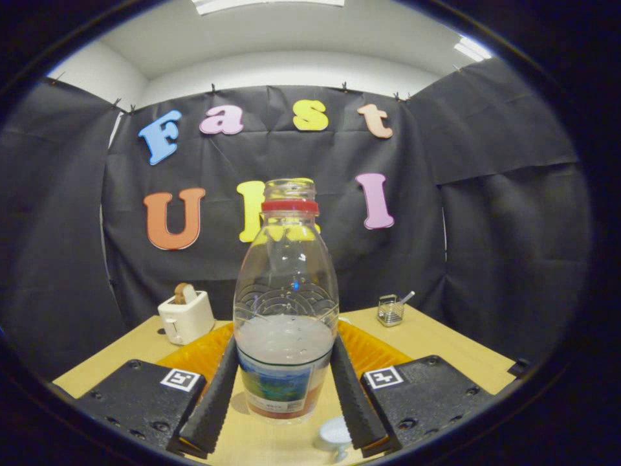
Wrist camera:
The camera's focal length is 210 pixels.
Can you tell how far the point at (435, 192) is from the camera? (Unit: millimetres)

853 millimetres

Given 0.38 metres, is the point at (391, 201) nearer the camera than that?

no

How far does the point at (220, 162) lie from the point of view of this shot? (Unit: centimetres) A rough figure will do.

74 centimetres

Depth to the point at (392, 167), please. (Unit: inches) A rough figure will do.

33 inches

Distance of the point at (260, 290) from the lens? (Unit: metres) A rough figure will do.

0.10 metres

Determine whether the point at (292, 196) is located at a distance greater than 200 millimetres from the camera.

no

